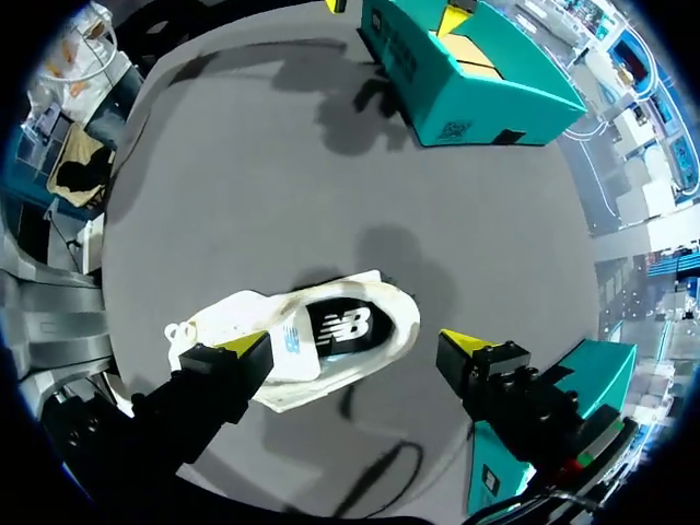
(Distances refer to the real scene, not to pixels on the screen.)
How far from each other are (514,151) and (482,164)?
0.302 ft

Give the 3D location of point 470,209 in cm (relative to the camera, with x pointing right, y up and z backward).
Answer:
(15.7, 5.8, -28.4)

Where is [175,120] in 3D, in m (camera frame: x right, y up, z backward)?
(-0.346, 0.253, -0.291)

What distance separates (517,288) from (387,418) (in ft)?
0.830

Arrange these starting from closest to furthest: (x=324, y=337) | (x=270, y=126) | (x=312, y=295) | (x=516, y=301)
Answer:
1. (x=312, y=295)
2. (x=324, y=337)
3. (x=516, y=301)
4. (x=270, y=126)

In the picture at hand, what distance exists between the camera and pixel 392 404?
244 mm

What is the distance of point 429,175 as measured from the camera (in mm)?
288

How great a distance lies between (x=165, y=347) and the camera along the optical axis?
0.774ft

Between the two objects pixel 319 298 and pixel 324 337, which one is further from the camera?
pixel 324 337

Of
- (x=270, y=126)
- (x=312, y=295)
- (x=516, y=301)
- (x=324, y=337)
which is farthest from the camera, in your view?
(x=270, y=126)

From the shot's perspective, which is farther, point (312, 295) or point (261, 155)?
point (261, 155)

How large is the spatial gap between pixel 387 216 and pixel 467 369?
8.84 inches

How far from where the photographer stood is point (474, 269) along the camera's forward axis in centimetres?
27.2

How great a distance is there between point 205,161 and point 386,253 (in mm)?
299

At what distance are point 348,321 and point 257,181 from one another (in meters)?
0.210

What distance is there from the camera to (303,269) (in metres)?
0.264

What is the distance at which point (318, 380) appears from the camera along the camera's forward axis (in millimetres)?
165

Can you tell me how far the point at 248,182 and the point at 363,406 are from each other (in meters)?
0.325

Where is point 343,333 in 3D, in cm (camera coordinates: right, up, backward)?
(-1.1, -7.9, -21.7)

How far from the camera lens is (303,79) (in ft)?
1.015

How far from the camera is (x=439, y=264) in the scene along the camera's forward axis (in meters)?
0.272

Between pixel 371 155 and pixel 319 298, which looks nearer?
pixel 319 298

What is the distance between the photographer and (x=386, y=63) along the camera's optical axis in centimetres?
30.1
